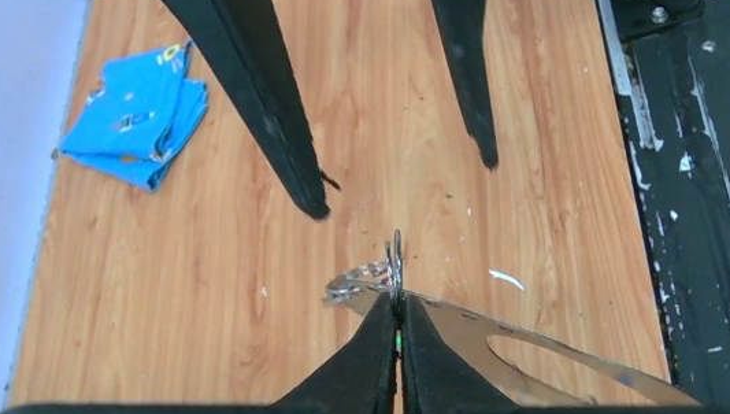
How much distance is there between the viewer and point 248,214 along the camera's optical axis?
2.095 ft

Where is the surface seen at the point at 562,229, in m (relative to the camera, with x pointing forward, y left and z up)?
(0.478, -0.163, -0.019)

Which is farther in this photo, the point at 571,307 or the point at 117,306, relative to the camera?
the point at 117,306

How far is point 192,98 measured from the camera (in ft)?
2.429

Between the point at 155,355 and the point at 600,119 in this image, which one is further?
the point at 155,355

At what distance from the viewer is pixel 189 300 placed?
0.632 meters

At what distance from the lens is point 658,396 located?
1.314 feet

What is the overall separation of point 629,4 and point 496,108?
14.8 cm

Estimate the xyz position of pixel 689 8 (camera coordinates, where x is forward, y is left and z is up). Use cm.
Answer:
(49.4, -27.9, 17.0)

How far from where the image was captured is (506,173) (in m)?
0.520

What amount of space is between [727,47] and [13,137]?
0.835 metres

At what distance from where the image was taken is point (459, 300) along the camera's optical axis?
496 millimetres

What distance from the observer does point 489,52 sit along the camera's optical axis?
57.6 centimetres

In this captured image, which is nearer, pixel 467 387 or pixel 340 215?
pixel 467 387

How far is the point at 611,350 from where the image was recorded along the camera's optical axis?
1.403 feet

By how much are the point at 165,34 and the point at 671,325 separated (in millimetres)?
719

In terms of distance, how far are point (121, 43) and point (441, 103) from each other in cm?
52.7
